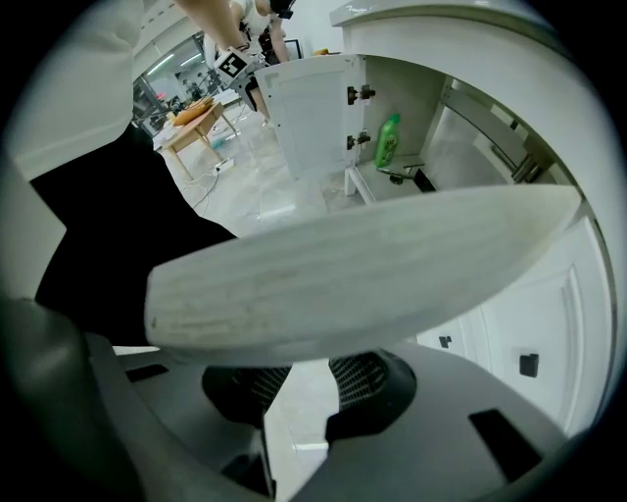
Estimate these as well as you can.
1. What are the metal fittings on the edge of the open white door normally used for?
Allowing the door to swing open and shut
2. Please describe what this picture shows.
A wide-angle view from a gripper shows a long, pale object in front of an open white cabinet, with a wooden table and a person in the background.
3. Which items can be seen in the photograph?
Green bottle, white cabinet, wooden table, black-and-white marker, person, gripper
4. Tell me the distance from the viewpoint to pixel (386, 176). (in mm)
565
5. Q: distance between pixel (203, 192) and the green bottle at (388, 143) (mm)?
1427
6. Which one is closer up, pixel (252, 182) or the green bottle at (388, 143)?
green bottle at (388, 143)
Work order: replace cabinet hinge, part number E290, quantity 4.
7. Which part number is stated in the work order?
E290
